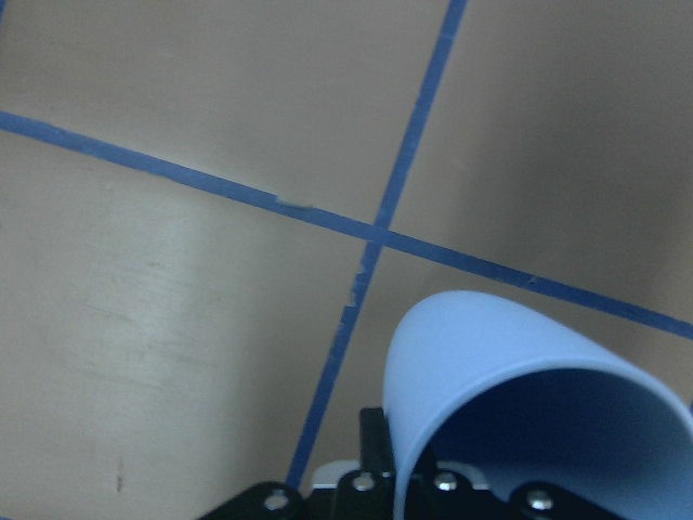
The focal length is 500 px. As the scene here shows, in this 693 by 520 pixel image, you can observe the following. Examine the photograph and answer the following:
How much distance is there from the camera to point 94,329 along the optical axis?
30.4 centimetres

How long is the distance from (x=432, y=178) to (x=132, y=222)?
182mm

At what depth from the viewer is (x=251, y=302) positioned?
0.308 metres

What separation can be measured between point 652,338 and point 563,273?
0.251ft

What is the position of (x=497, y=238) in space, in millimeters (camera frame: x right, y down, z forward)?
(92, -13, 314)

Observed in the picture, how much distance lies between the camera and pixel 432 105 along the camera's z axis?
11.89 inches

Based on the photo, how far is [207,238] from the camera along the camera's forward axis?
30.2 centimetres

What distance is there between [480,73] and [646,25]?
4.26 inches

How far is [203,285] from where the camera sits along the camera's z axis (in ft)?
1.001

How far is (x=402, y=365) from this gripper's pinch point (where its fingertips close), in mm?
28

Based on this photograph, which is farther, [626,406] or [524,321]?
[524,321]

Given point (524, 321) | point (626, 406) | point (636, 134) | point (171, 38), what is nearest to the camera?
point (626, 406)

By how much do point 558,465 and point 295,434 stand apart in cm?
18.2

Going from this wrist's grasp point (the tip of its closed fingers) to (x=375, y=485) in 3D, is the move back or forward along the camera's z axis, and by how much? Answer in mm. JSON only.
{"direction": "back", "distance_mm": 45}

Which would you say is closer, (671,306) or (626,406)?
(626,406)

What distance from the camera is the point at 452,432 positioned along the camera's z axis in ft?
0.460

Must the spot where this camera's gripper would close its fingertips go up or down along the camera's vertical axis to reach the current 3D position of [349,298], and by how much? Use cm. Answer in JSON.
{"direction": "up", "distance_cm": 3.4}

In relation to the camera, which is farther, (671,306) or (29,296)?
(671,306)

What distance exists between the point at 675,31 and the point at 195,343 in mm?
353

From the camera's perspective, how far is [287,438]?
32.0cm

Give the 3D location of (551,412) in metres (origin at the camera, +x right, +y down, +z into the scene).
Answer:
(0.077, 0.059, 0.192)

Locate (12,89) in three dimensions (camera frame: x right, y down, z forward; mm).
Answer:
(-194, -97, 285)

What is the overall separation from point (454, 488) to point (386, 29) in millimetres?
260

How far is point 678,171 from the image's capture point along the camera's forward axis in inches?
12.48

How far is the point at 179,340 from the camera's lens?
30.8cm

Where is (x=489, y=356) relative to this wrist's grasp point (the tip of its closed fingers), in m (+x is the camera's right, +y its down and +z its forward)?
(0.029, -0.029, -0.012)

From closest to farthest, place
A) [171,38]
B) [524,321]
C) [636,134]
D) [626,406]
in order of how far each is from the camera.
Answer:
[626,406] < [524,321] < [171,38] < [636,134]
